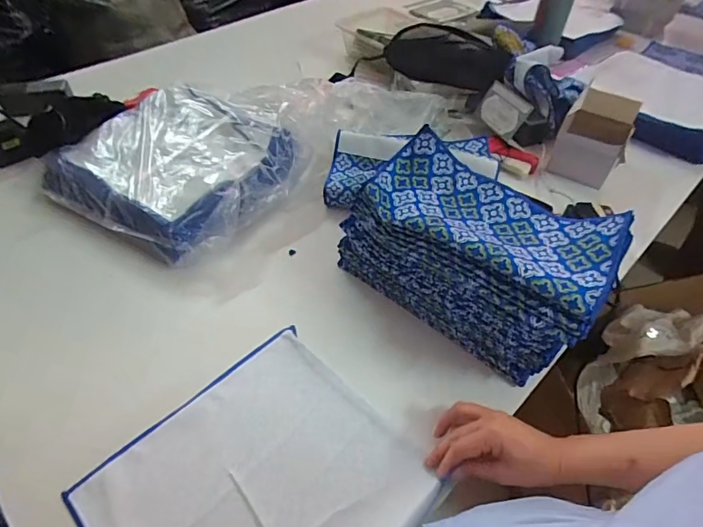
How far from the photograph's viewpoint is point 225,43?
126.1 cm

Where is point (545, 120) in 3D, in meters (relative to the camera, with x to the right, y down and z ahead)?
(0.410, -0.303, 0.942)

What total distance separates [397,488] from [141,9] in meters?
2.31

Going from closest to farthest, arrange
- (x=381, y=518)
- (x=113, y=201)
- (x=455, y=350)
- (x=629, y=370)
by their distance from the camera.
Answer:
(x=381, y=518) < (x=455, y=350) < (x=113, y=201) < (x=629, y=370)

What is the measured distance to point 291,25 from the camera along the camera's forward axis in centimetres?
120.7

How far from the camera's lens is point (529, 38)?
1120 millimetres

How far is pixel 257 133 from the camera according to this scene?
31.63 inches

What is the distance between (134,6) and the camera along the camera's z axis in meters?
1.98

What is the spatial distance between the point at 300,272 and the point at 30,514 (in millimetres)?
414

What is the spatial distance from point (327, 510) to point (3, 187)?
30.67 inches

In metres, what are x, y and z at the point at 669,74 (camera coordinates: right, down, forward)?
(0.830, -0.494, 1.163)

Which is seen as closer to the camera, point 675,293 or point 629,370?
point 629,370

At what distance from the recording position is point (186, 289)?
25.47 inches

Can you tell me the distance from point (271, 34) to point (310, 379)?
1041mm

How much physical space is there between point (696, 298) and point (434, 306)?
3.441 feet

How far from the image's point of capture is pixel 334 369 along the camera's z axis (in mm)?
557

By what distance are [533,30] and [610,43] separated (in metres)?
0.42

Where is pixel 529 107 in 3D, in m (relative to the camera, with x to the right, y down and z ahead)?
(0.346, -0.302, 0.865)

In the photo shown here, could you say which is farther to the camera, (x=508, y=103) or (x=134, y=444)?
(x=508, y=103)

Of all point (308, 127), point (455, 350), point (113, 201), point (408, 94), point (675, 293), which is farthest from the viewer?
point (675, 293)

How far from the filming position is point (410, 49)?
1.03 metres

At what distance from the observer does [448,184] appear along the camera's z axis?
1.936ft

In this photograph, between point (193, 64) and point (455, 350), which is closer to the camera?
point (455, 350)
